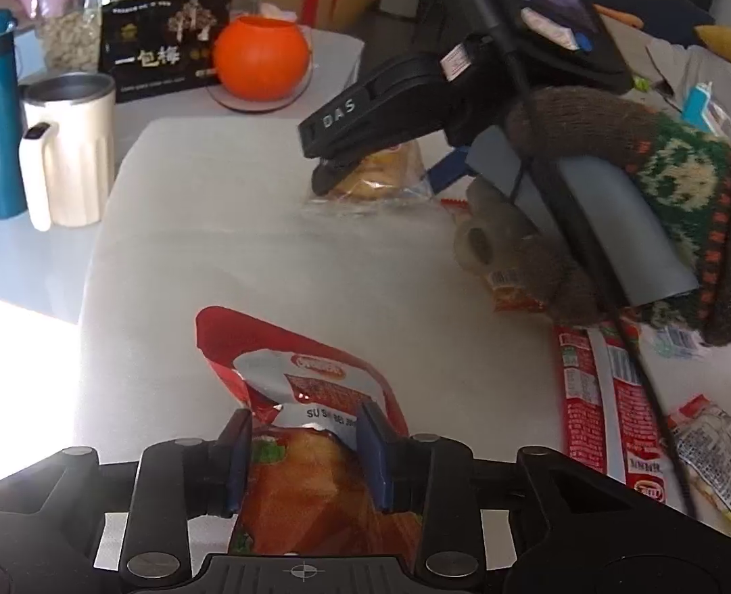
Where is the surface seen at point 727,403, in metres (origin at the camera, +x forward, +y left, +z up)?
(0.261, -0.238, -0.067)

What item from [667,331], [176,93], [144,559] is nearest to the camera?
[144,559]

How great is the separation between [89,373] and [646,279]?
23.1cm

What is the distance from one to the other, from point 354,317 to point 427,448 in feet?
0.485

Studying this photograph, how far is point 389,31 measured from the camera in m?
3.305

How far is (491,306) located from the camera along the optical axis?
0.926 ft

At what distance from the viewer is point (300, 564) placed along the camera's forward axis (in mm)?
61

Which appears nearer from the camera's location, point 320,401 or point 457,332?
point 320,401

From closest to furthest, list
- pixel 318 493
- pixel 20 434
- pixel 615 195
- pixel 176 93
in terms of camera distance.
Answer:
pixel 318 493
pixel 615 195
pixel 20 434
pixel 176 93

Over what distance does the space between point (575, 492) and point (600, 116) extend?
0.134 meters

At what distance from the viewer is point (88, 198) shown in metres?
0.424

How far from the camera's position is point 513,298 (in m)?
0.270

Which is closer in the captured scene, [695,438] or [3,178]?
[695,438]

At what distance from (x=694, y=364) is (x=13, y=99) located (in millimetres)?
598

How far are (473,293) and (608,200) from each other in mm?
128

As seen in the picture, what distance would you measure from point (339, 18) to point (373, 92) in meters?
1.910

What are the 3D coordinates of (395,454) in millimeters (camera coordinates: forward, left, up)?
(108, -7, -34)

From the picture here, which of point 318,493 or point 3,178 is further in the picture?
point 3,178

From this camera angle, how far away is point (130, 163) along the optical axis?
338 mm

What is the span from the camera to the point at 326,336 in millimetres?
239

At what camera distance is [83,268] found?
39.9 cm

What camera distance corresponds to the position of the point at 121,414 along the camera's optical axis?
184 millimetres

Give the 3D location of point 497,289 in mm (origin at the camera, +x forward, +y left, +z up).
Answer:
(273, -73, 4)
